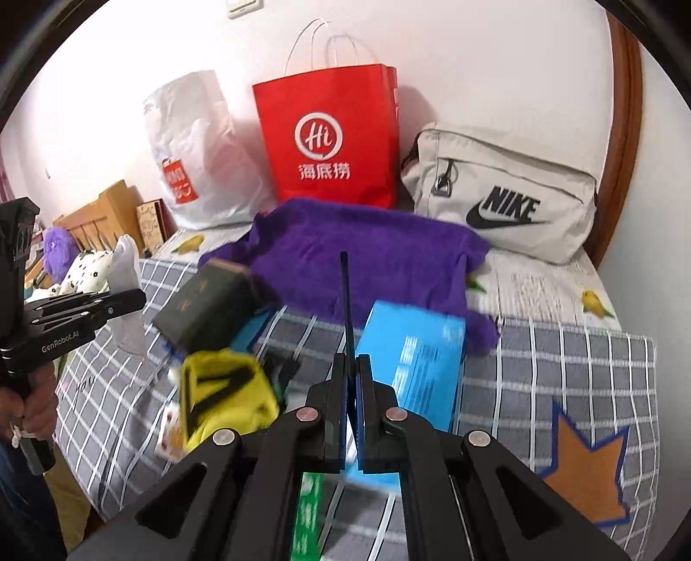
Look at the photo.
1. Could you estimate how far the green packet at 308,513 is from the camera?
[A] 0.029 meters
[B] 0.061 meters
[C] 0.128 meters
[D] 0.014 meters
[C]
2. The beige Nike bag at 505,199 is how far from the camera?
[A] 0.333 meters
[B] 0.212 meters
[A]
3. How much distance separates the camera from the blue tissue pack at 410,367?
[A] 0.192 meters
[B] 0.094 meters
[C] 0.395 meters
[D] 0.812 meters
[A]
4. Compute the norm of the vector from the green packet at 308,513 to the beige Nike bag at 505,199.
[A] 0.265 meters
[B] 0.437 meters
[B]
5. I want to know how far the purple towel at 367,258 is from the dark box at 202,302.
[A] 0.770 meters
[B] 0.229 meters
[C] 0.420 meters
[D] 1.412 meters
[B]
6. Which object lies further away from the lens, the yellow pouch at 225,396 or the spot at pixel 493,371?
[A] the spot at pixel 493,371
[B] the yellow pouch at 225,396
[A]
